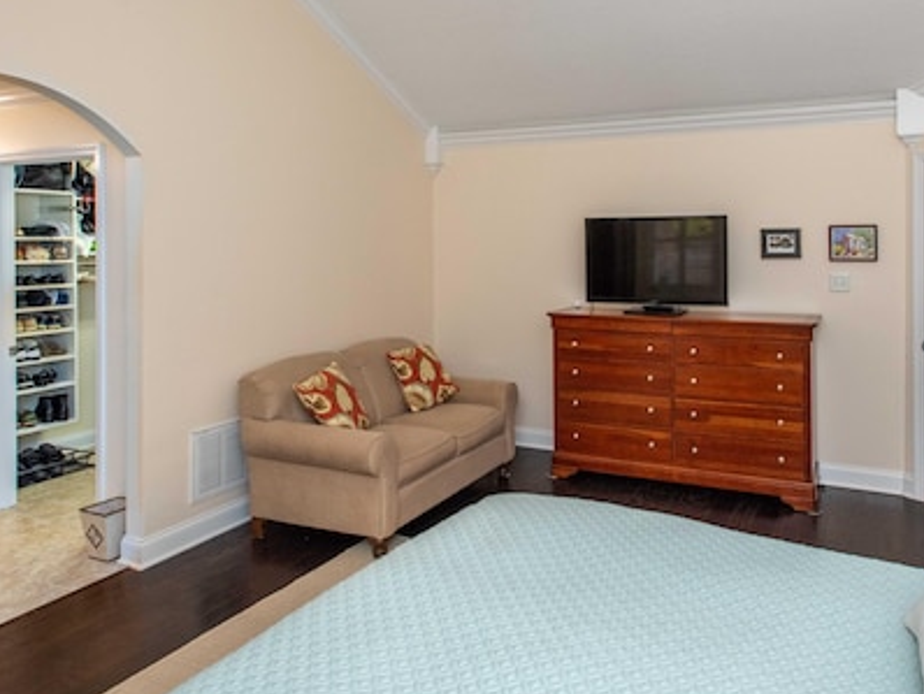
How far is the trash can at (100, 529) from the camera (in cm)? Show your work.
Edge pixels: (105, 498), (104, 562)
Actual size ≈ 30.5 cm
Apparent size = √((105 - 104)² + (562 - 498)²) = 64 px
Focal length ≈ 720 px
Depth = focal length × actual size / apparent size = 720 × 30.5 / 64 = 343.1 cm
